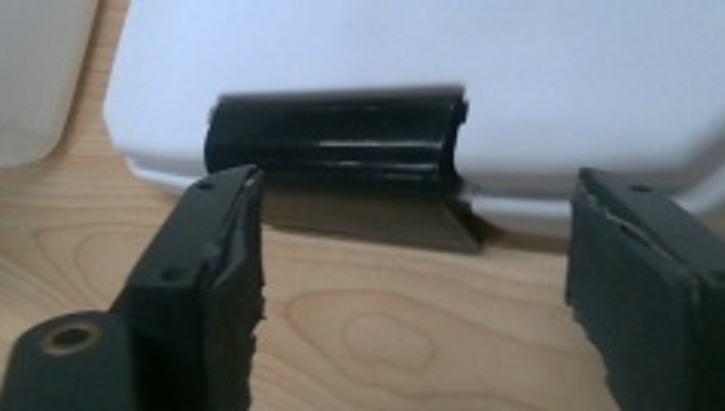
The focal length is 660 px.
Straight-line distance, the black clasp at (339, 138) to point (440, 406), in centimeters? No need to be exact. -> 6 centimetres.
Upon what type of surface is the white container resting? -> The white container is resting on a light wood-grain surface.
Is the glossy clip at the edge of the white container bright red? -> No, the glossy clip is black.
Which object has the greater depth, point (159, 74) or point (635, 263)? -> Point (159, 74).
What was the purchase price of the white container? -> Cannot be determined from the photo.
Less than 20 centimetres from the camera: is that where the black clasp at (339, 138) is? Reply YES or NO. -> YES.
